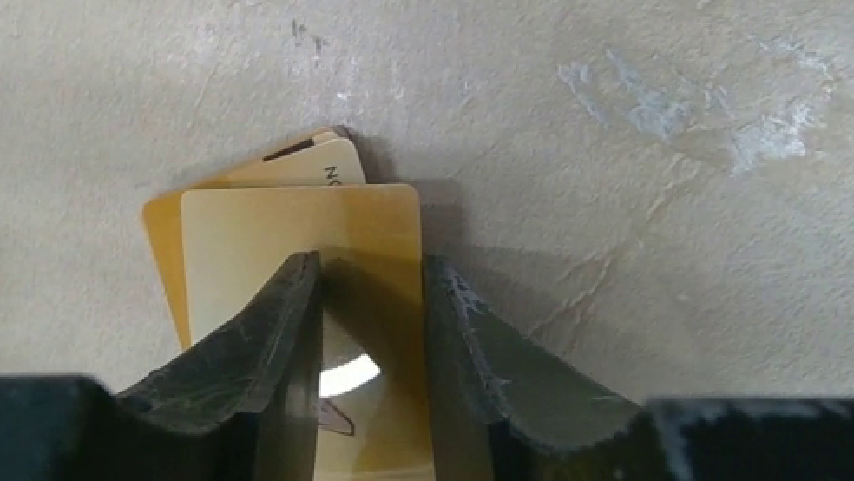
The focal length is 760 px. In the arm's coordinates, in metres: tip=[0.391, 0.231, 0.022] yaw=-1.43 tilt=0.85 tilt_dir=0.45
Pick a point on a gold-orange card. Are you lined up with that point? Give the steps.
Gold-orange card: pixel (252, 223)
Spot straight below the gripper: (377, 279)
Gap right in the image ≈ -0.026 m
Gap up in the image ≈ 0.011 m
Image right, in the arm's axes = (cos(yaw), sin(yaw)) = (cos(-1.43), sin(-1.43)) = (0.140, -0.990)
Image up, in the arm's axes = (-sin(yaw), cos(yaw)) = (0.990, 0.140)
Move = gap right * image right + gap up * image up = -0.026 * (0.140, -0.990) + 0.011 * (0.990, 0.140) = (0.007, 0.027) m
Target = tip + move = (0.391, 0.231) + (0.007, 0.027) = (0.398, 0.258) m
Distance to move = sqrt(0.007^2 + 0.027^2) = 0.028 m
Lined up (within 0.02 m)? 0.028 >= 0.02, so no
